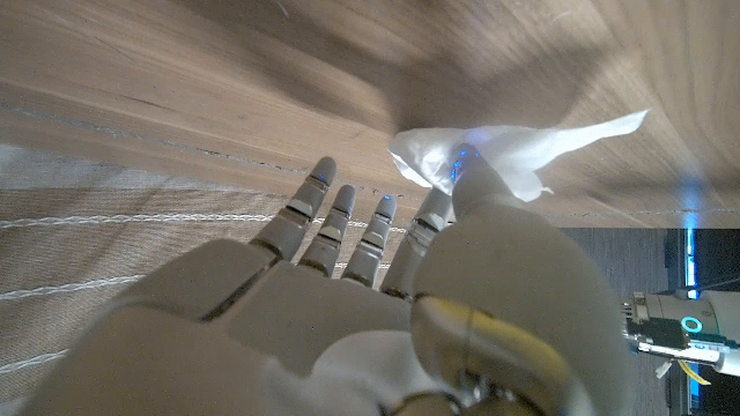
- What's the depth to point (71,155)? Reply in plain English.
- Looking through the camera, point (71,155) is about 41.2 centimetres away.
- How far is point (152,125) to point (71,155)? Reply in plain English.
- Going straight from point (152,125) to point (71,155) covers 28.6 centimetres.
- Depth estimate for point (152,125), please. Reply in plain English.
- The camera's distance to point (152,125) comes out to 27.2 centimetres.
